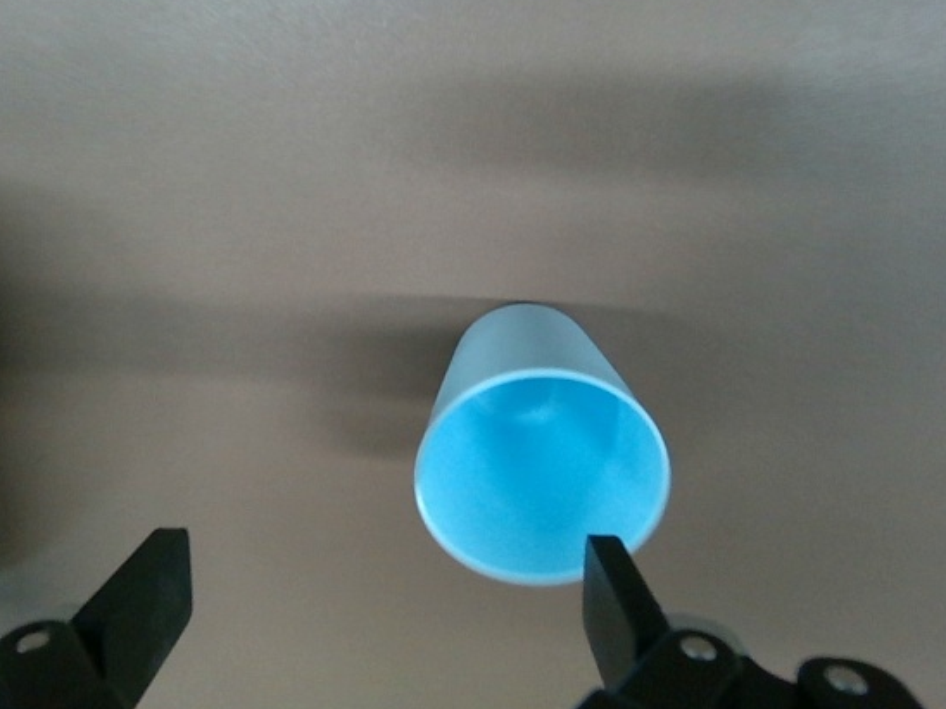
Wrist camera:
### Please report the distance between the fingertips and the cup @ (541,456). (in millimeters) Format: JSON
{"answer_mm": 113}

